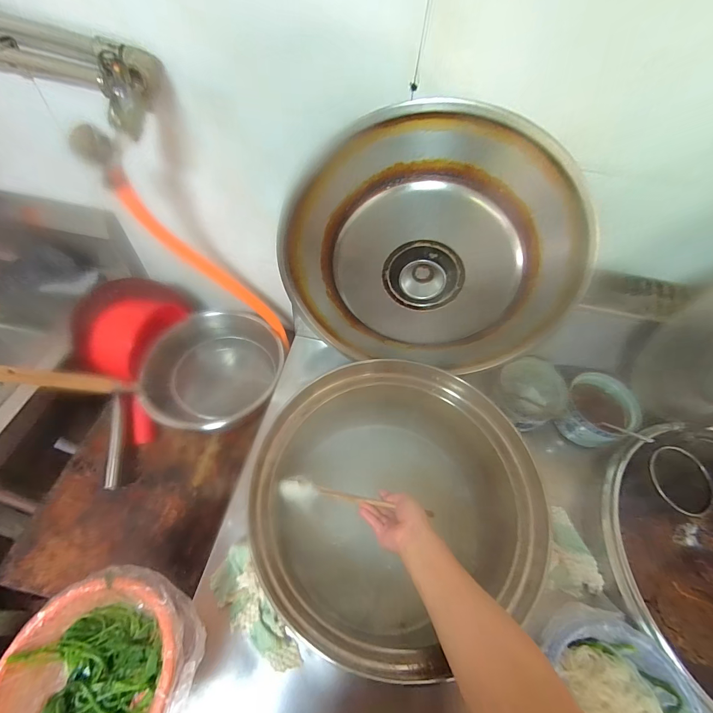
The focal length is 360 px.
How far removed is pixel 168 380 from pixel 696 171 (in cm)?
108.0

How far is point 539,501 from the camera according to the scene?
560 millimetres

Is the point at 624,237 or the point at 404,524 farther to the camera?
the point at 624,237

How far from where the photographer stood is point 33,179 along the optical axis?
0.943 metres

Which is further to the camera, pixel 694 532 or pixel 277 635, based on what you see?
pixel 694 532

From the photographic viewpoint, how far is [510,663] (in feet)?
1.133

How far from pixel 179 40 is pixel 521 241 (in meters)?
0.552

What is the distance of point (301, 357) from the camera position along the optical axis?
0.754 m

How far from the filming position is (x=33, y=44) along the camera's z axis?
21.65 inches

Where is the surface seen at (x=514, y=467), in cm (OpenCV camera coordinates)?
(26.9, 18.8, 61.1)

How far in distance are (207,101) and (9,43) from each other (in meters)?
0.297

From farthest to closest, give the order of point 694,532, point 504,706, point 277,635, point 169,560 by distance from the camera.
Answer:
point 694,532
point 169,560
point 277,635
point 504,706

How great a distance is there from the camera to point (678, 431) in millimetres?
644

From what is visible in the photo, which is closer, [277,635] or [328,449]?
[277,635]

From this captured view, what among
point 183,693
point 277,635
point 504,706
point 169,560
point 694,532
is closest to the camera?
point 504,706

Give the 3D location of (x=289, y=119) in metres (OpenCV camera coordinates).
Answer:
(-0.108, -0.379, 0.573)

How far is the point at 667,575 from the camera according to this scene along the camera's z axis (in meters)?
0.681

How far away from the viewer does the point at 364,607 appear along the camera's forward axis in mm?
688

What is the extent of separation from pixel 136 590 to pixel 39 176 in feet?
3.615

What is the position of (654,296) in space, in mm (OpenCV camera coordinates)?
(537, -109, 646)

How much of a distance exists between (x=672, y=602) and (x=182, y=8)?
1244 mm

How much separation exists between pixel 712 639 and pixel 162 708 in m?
0.903

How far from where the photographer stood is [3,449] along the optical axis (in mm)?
650
